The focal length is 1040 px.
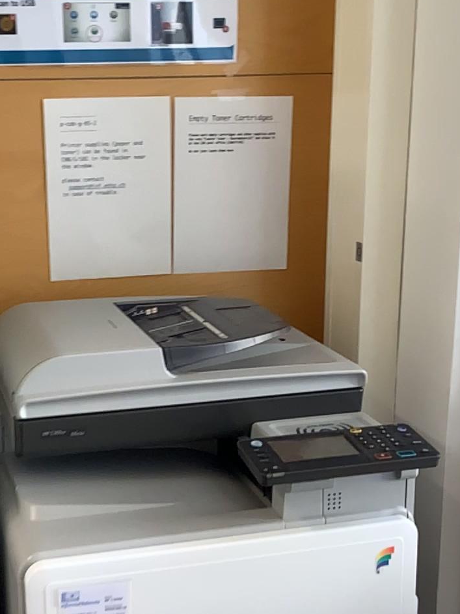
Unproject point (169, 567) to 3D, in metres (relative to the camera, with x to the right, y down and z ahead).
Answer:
(-0.07, 0.30, 1.19)

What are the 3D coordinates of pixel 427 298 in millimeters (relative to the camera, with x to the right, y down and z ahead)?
(288, -12, 1548)

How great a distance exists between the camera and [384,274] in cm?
163

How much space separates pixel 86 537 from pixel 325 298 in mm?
714

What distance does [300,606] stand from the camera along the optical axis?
1.25m

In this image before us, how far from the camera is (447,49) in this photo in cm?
146

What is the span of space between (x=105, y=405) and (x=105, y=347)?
109mm

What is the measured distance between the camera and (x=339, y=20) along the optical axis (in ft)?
5.54

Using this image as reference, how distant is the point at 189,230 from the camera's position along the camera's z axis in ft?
5.84

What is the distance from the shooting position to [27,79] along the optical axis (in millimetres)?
1634

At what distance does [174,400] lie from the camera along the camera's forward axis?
133 cm

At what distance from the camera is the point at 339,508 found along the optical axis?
127 cm

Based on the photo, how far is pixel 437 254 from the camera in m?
1.52

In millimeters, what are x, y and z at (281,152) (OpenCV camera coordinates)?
(87, -265, 1804)
